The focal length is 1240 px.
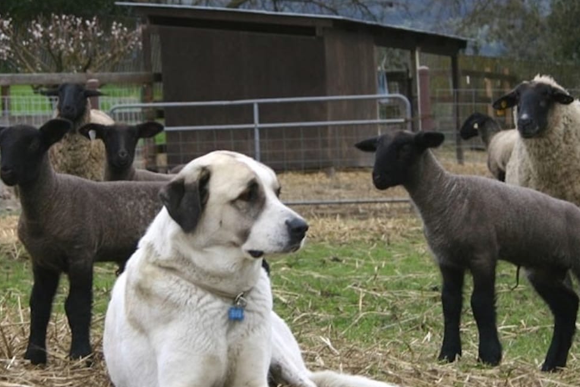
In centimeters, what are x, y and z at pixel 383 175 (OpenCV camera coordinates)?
(55, -11, 734)

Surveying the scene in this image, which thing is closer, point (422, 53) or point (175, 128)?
point (175, 128)

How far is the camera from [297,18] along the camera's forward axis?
21528 millimetres

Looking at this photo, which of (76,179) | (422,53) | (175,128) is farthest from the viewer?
(422,53)

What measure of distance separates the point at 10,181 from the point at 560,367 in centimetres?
320

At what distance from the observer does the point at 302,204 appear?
55.2 ft

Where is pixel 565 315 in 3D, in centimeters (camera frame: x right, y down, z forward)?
(156, 69, 704)

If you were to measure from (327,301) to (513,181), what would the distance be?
2620mm

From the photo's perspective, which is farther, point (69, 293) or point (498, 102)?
point (498, 102)

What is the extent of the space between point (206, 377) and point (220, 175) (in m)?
0.79

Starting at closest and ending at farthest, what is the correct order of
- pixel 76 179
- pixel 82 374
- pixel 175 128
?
pixel 82 374 → pixel 76 179 → pixel 175 128

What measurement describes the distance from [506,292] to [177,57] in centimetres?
1335

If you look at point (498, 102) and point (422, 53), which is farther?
point (422, 53)

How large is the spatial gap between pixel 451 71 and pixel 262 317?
898 inches

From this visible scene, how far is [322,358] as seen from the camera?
621cm

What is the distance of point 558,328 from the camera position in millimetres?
6980

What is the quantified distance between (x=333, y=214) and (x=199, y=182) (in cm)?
1153

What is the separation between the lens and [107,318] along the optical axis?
5551 mm

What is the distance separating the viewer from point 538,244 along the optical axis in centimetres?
705

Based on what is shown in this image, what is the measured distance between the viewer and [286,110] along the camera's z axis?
2263cm

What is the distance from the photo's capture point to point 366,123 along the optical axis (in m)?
16.1

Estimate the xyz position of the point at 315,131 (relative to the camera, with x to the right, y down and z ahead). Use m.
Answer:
(0.44, -1.10, 21.80)

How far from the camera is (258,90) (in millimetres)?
22700
